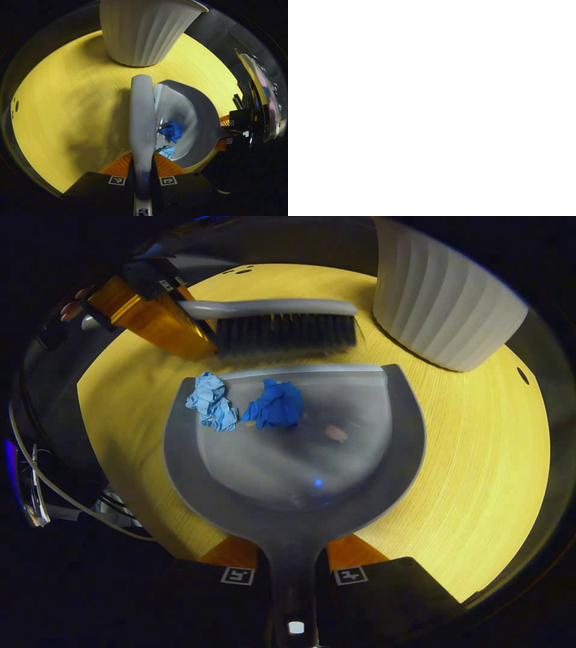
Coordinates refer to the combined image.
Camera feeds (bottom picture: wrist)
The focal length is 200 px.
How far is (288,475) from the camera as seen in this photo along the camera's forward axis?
140mm

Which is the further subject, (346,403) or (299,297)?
(299,297)

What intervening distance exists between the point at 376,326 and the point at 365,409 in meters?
0.14

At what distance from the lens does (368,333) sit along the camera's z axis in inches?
6.95

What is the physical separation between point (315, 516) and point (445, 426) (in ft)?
0.47

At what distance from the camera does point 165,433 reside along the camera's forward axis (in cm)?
12.7

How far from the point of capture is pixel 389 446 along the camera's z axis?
13.4cm

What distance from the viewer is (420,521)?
0.352ft

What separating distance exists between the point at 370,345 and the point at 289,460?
0.520 ft

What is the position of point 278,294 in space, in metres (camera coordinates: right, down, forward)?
(-0.016, -0.246, 0.227)

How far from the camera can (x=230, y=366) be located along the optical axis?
18.1 cm

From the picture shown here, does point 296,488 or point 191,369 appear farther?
point 191,369

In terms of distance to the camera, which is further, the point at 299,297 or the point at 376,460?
the point at 299,297

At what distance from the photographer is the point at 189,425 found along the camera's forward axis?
0.15 m

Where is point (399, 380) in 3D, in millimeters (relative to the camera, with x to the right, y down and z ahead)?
(91, -49, 134)

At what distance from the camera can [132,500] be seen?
0.15 metres

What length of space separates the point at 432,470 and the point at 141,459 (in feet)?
0.91
